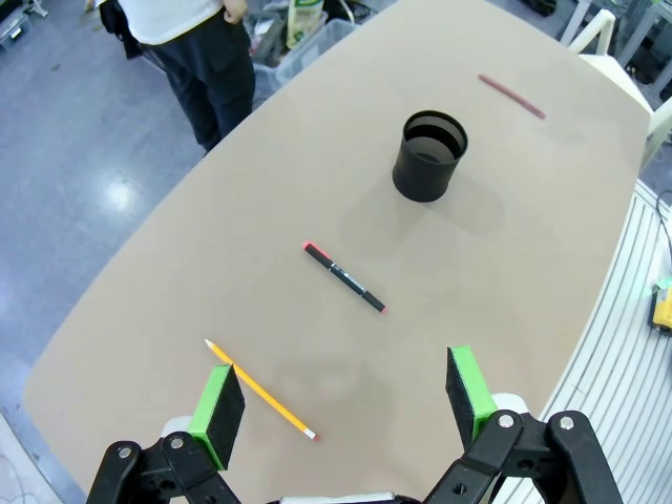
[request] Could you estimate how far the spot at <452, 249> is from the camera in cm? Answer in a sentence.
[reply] The spot at <452, 249> sits 50 centimetres from the camera.
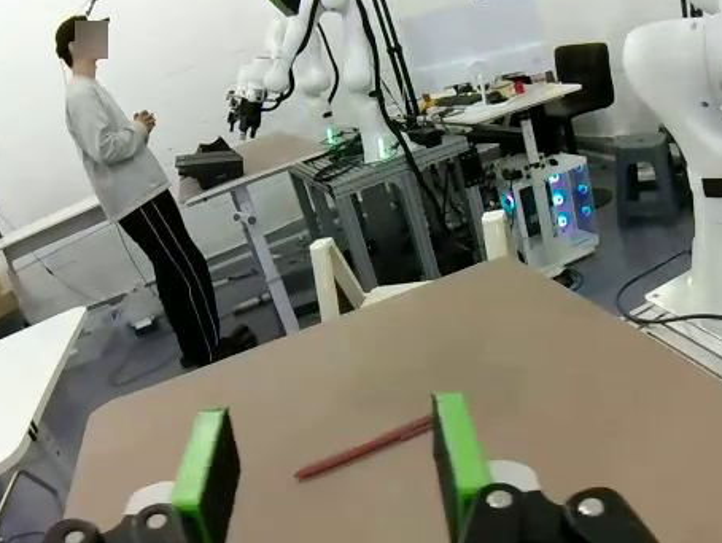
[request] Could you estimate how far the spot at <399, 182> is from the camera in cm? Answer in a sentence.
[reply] The spot at <399, 182> sits 225 centimetres from the camera.
